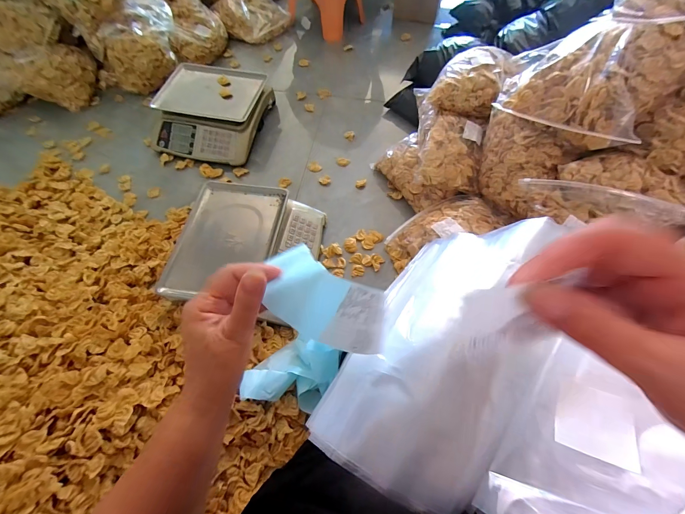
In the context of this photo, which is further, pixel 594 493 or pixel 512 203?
pixel 512 203

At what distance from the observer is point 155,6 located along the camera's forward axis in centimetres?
110.5

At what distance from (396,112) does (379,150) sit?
8.40 inches

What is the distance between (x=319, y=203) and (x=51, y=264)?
0.744 m

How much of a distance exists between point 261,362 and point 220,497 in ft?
0.847

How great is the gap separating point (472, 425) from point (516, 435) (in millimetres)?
41

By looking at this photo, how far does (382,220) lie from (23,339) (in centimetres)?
90.7

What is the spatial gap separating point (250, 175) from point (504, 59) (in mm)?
841

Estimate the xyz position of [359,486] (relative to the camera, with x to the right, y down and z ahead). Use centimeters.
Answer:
(1.7, 22.1, 28.9)

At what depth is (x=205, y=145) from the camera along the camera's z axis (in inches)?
39.39

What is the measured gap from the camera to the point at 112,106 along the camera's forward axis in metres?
1.167

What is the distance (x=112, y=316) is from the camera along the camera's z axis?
28.06 inches

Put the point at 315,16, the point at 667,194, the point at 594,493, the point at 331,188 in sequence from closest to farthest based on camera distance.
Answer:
the point at 594,493, the point at 667,194, the point at 331,188, the point at 315,16

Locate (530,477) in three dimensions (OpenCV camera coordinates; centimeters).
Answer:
(17.1, 20.1, 27.4)

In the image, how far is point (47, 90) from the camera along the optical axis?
3.503 feet

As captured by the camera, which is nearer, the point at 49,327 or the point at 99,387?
the point at 99,387

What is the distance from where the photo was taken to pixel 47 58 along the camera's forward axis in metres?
1.038

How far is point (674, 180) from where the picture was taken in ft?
1.983

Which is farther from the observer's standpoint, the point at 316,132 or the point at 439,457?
the point at 316,132

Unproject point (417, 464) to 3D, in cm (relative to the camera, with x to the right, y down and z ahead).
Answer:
(6.9, 19.1, 27.8)

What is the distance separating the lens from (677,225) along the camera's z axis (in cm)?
60.9

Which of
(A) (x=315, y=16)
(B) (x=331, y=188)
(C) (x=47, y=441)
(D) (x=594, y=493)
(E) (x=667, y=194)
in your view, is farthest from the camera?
(A) (x=315, y=16)

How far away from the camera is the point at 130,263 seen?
0.825 meters
